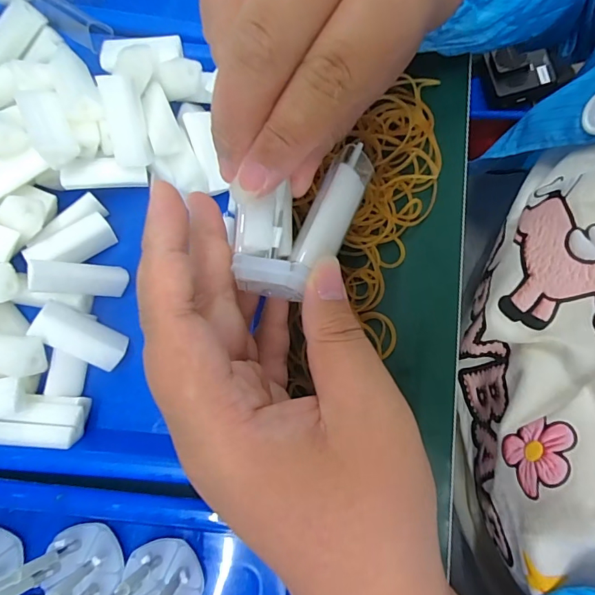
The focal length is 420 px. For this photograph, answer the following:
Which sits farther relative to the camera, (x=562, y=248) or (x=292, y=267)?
(x=562, y=248)

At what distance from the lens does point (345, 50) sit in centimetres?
13.4

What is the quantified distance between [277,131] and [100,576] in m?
0.22

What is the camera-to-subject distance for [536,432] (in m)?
0.18

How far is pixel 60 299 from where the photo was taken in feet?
0.74

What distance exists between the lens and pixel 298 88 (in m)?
0.14

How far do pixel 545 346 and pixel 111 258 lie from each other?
0.799 ft

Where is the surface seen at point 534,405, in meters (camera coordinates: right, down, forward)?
(0.111, 0.050, 0.199)

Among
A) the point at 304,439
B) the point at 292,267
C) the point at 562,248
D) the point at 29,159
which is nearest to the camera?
the point at 304,439

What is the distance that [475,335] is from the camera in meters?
0.24

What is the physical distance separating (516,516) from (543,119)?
20.5cm

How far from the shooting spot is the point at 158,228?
0.438 feet

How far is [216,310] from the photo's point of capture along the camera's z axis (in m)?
0.16

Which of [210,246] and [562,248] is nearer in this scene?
[210,246]

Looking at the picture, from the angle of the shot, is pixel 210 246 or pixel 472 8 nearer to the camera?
pixel 210 246

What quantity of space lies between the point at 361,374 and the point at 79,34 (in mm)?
257

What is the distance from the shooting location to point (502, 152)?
0.27 metres

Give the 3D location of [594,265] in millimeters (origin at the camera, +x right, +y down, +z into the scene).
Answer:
(133, -14, 191)

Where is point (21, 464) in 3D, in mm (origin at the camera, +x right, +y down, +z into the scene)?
(-131, 79, 201)

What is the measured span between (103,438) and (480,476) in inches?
8.11

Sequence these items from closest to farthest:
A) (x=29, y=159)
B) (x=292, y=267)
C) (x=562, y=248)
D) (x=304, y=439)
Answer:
1. (x=304, y=439)
2. (x=292, y=267)
3. (x=562, y=248)
4. (x=29, y=159)

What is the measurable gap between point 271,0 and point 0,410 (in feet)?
0.65

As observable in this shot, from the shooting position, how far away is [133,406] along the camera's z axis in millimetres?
234
